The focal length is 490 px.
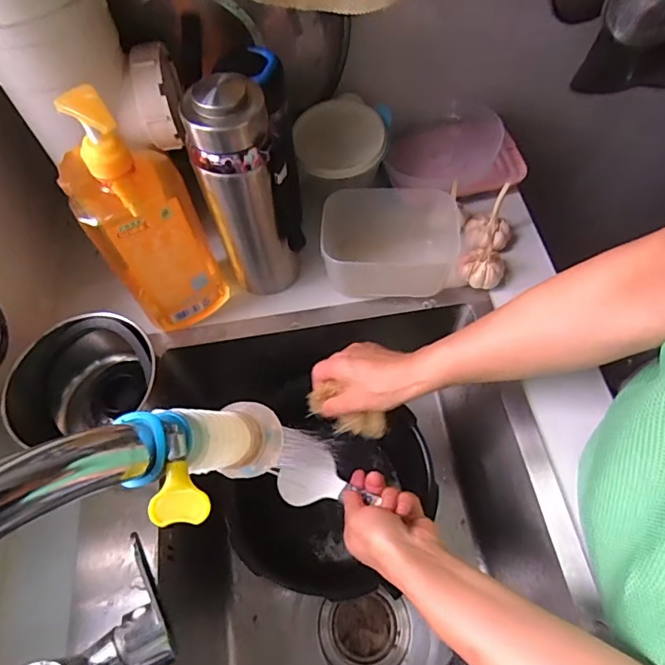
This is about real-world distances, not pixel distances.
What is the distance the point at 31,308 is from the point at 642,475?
60.7cm

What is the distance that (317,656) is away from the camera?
0.590 metres

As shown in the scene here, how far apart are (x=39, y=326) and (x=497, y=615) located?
0.537 m

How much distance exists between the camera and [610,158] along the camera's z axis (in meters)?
0.859

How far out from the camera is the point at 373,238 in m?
0.605

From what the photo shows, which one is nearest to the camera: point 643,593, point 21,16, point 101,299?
point 643,593

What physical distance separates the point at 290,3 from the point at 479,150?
0.323 metres

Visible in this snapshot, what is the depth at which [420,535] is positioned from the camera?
0.393 metres

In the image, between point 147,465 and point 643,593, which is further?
point 643,593

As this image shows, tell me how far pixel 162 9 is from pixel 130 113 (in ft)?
0.355

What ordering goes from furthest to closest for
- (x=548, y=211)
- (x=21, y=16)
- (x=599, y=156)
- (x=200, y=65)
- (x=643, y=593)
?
(x=548, y=211), (x=599, y=156), (x=200, y=65), (x=21, y=16), (x=643, y=593)

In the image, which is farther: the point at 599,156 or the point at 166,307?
the point at 599,156

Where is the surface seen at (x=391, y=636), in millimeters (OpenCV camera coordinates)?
(72, 369, 601)

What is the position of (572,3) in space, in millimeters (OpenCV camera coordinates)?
(219, -301, 451)

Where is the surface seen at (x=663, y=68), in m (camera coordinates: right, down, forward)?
(0.317, -0.254, 0.474)

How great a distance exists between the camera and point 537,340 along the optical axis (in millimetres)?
385

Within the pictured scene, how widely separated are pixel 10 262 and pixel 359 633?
1.957ft

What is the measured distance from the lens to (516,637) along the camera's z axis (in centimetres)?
31.2

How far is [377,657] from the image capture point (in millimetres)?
590

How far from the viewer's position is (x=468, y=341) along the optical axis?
0.417 metres

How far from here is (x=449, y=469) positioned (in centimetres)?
68.4

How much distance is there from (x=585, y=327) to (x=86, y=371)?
18.18 inches

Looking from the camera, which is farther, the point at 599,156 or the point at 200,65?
the point at 599,156
